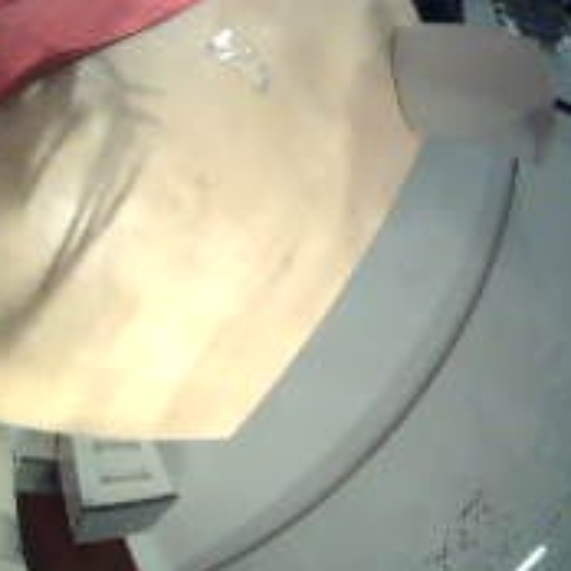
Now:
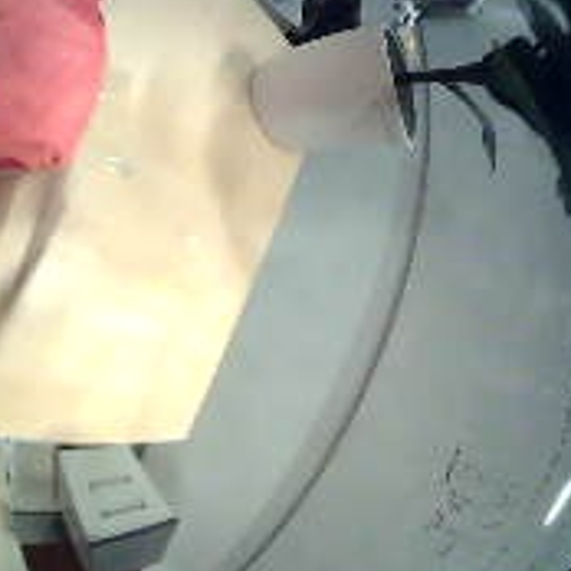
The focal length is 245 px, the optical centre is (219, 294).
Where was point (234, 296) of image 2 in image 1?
[331, 284]
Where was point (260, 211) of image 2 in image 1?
[379, 190]
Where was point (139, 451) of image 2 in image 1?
hidden
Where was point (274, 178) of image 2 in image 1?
[397, 157]
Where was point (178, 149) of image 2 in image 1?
[322, 84]
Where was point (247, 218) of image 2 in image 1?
[367, 193]
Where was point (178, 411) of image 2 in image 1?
[234, 406]
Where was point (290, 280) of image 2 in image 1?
[353, 275]
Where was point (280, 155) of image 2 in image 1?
[405, 133]
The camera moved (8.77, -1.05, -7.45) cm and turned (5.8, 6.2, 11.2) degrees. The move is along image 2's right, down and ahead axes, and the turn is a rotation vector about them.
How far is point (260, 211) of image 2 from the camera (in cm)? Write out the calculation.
Match in image 1: (379, 190)
Lens distortion: too large to triangulate
Depth by eye ≈ 38.9 cm
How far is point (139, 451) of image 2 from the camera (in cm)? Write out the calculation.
Match in image 1: hidden, so can't triangulate
Depth by eye ≈ 119.3 cm
